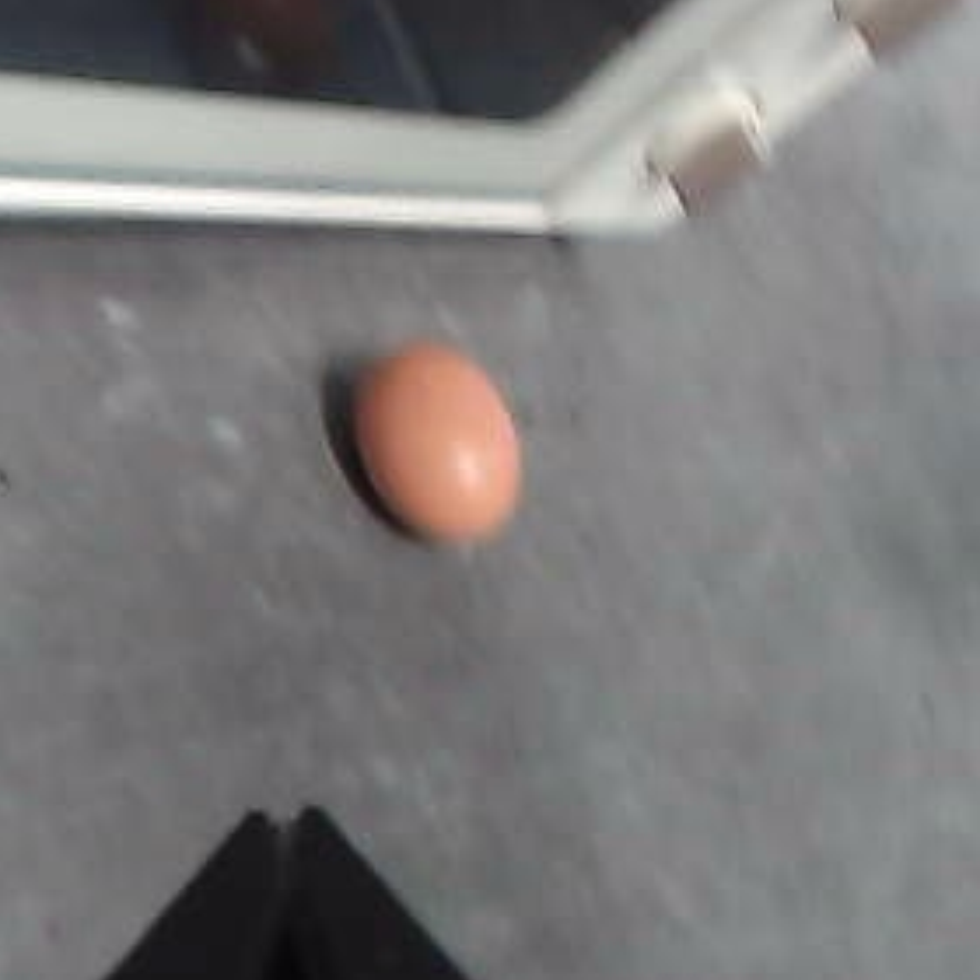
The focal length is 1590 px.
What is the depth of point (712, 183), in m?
0.503
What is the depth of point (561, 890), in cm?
42.2
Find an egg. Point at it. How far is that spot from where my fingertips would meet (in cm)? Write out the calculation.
Where the fingertips would meet: at (301, 852), depth ≈ 12.3 cm
Egg: at (442, 439), depth ≈ 44.2 cm
Ahead = object depth - fingertip depth = 44.2 - 12.3 = 31.9 cm
Right of the fingertips ≈ 4.2 cm
Down from the fingertips ≈ -3.8 cm
Distance = √(ahead² + right² + down²) = √(31.9² + 4.2² + (-3.8)²) = 32.4 cm
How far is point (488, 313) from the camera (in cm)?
53.0
